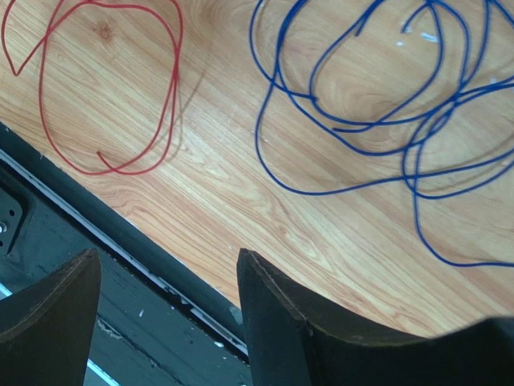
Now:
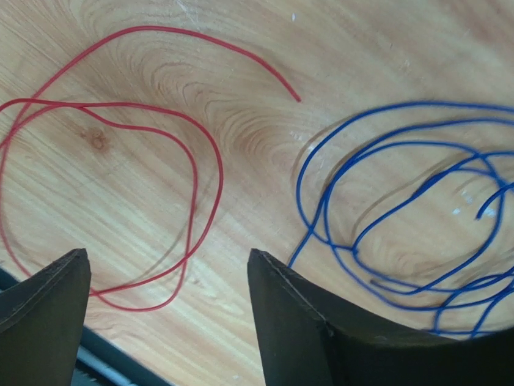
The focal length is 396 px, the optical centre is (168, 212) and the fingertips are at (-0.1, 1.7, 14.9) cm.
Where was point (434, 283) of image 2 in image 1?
[388, 117]
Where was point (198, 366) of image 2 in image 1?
[198, 238]
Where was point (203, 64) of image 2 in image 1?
out of view
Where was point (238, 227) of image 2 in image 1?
[213, 90]
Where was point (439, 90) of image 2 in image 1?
out of view
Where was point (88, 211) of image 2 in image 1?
[102, 94]
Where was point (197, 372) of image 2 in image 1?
[196, 244]
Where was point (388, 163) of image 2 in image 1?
[328, 6]
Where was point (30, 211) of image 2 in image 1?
[62, 102]
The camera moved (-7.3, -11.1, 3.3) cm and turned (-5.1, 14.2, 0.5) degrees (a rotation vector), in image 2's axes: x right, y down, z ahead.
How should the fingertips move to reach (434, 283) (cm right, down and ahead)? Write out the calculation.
Match in image 1: (388, 117)
Lens distortion: small
Corrected for the turn = (388, 117) rotated by (5.1, -14.2, -0.5) degrees = (276, 89)
Parallax in y = 89 − 283 = -194 px
Pixels from centre = 89 − 212 = -123 px
Depth = (focal length × move down − pixels from centre × move ahead) / parallax = (396 × (-11.1) − (-123) × 3.3) / (-194) = (-4395.6 − (-405.9)) / (-194) = -3989.7 / (-194) = 20.6 cm
Right of the camera ≈ 14.0 cm
Down from the camera ≈ 3.7 cm
Offset = (right, down, depth) − fingertips = (14.0, 3.7, 20.6) − (-0.1, 1.7, 14.9) = (14.1, 2.0, 5.7) cm
Is that point where the fingertips would close? no
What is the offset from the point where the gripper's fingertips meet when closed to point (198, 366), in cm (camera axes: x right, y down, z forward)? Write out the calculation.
Match in image 1: (198, 238)
Lens distortion: small
Corrected for the turn = (198, 238) rotated by (5.1, -14.2, -0.5) degrees = (99, 203)
Parallax in y = 203 − 366 = -163 px
Pixels from centre = 203 − 212 = -9 px
Depth = (focal length × move down − pixels from centre × move ahead) / parallax = (396 × (-11.1) − (-9) × 3.3) / (-163) = (-4395.6 − (-29.7)) / (-163) = -4365.9 / (-163) = 26.8 cm
Right of the camera = (x − centre x) × depth / focal length = (198 − 168) × 26.8 / 396 = 2.0 cm
Down from the camera = (y − centre y) × depth / focal length = (366 − 212) × 26.8 / 396 = 10.4 cm
Offset = (right, down, depth) − fingertips = (2.0, 10.4, 26.8) − (-0.1, 1.7, 14.9) = (2.1, 8.7, 11.9) cm
Is that point where the fingertips would close? no
